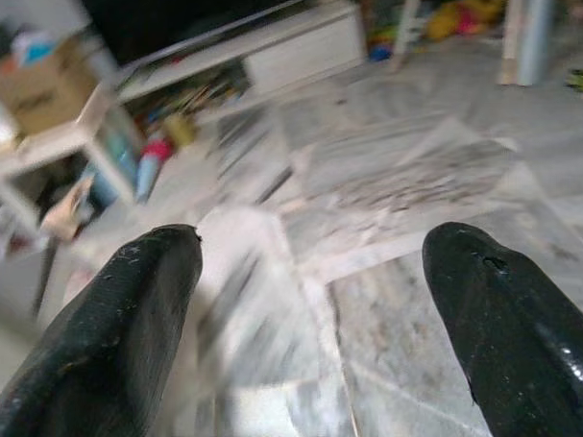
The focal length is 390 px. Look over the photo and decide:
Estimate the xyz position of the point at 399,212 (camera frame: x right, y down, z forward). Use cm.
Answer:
(32.2, -1.7, 117.7)

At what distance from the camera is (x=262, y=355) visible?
38.20 inches

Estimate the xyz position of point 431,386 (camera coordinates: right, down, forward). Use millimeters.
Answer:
(293, 352, 814)

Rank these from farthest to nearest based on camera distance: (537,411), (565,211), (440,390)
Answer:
(565,211), (440,390), (537,411)

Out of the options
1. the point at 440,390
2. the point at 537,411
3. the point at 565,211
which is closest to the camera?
the point at 537,411

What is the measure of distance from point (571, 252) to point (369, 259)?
477 mm

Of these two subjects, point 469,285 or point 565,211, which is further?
point 565,211

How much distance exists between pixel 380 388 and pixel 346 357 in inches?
4.09

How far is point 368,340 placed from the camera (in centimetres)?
92.3

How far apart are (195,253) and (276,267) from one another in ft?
3.535

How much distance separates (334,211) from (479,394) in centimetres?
119.3

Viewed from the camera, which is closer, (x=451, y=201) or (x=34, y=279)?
(x=34, y=279)

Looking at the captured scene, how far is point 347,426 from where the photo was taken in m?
0.804

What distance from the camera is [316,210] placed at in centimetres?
129.3

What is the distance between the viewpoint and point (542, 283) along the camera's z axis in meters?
0.065

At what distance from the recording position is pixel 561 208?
1.007m

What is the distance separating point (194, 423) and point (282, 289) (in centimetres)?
39.6

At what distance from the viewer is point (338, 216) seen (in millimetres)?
1241

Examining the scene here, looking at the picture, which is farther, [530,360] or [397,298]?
[397,298]

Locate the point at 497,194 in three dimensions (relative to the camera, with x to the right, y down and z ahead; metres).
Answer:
(0.584, -0.068, 1.110)

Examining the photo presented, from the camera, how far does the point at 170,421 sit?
3.003 feet

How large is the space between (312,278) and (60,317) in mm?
1051

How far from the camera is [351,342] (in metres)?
0.931
